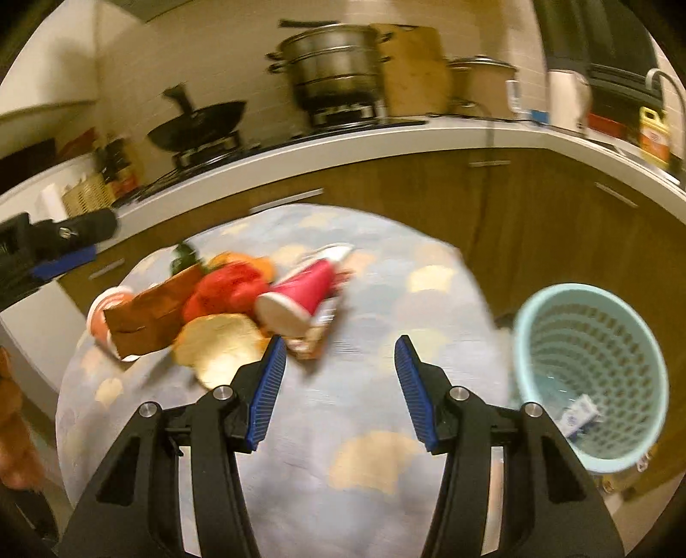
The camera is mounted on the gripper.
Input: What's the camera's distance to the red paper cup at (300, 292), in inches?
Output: Depth: 8 inches.
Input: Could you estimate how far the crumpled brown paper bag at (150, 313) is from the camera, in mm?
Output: 192 millimeters or so.
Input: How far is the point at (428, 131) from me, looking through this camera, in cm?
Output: Maybe 47 centimeters.
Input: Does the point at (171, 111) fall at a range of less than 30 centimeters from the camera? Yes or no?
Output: no
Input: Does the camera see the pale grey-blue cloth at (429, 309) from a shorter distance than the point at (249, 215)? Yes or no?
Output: yes
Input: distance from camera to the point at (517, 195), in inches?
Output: Approximately 24 inches.
